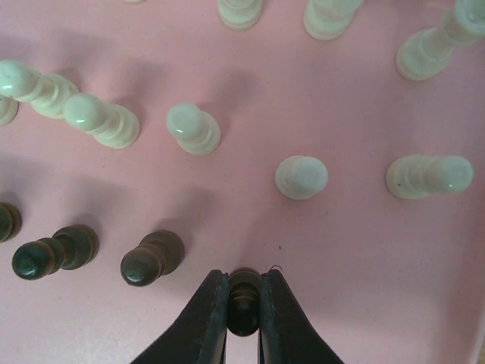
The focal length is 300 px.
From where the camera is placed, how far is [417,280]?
107mm

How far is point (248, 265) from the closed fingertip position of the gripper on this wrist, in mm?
14

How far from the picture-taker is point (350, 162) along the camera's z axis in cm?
10.8

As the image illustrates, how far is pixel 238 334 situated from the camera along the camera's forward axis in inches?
3.39

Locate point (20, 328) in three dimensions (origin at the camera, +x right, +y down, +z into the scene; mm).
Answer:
(-85, 56, 112)

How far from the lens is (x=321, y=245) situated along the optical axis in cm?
10.8

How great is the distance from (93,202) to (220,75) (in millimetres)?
68

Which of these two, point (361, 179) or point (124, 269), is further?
point (361, 179)

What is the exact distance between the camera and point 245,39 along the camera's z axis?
0.363 feet

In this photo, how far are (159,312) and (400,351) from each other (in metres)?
0.089

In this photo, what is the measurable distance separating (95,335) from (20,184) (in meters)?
0.065

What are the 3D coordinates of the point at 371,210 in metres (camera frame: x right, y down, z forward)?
(0.047, 0.011, 0.108)

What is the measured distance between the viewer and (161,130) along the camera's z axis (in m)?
0.111

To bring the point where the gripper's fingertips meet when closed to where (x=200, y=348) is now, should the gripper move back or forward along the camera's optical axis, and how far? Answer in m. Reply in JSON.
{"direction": "back", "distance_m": 0.043}

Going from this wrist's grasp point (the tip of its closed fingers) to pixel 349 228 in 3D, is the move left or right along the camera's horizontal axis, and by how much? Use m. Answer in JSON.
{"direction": "right", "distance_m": 0.038}

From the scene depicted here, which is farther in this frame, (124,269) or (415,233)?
(415,233)

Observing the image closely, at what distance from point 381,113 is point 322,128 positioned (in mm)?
22

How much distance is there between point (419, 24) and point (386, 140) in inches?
1.74

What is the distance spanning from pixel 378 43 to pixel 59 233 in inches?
5.23

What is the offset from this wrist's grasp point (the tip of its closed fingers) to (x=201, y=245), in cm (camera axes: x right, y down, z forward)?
(-1.6, -1.0, 1.5)

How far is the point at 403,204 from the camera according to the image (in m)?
0.107

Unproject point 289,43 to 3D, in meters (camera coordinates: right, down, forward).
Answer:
(0.017, -0.052, 0.110)

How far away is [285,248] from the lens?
0.358ft

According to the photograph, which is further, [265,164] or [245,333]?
[265,164]

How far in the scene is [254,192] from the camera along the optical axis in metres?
0.110
